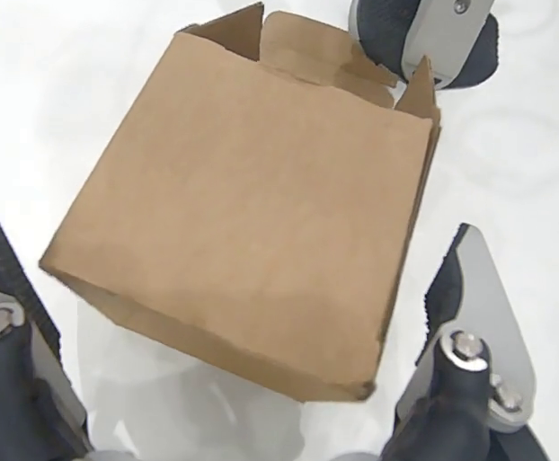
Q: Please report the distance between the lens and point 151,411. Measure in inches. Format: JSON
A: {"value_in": 6.2}
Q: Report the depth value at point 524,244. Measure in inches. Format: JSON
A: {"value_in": 8.1}
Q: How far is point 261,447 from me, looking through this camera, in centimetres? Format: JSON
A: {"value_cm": 15.8}
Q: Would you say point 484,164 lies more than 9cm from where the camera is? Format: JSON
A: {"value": true}
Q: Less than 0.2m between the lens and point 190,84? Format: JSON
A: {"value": true}
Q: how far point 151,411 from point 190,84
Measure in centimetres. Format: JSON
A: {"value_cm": 11.7}
